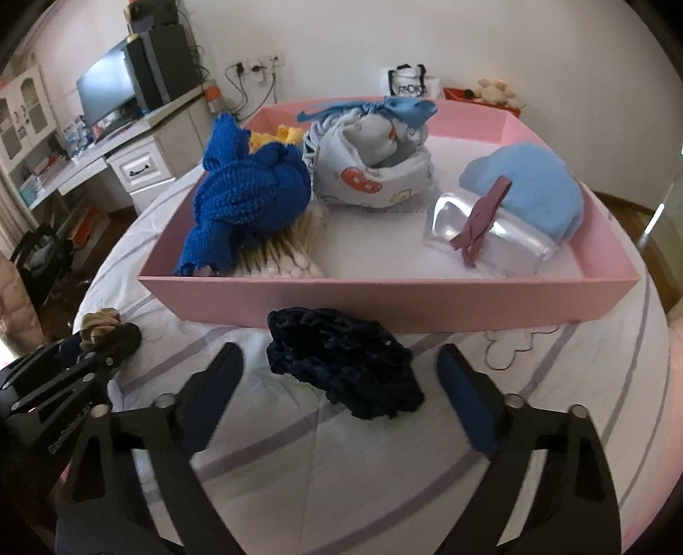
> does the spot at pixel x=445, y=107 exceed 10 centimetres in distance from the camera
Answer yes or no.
yes
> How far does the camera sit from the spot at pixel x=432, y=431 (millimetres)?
99 millimetres
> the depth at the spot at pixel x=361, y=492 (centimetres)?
8.5 centimetres
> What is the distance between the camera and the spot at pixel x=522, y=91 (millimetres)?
897 millimetres
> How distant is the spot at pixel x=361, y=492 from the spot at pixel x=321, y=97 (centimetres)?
142.0 centimetres
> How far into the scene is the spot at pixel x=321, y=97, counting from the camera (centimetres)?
110.0 centimetres
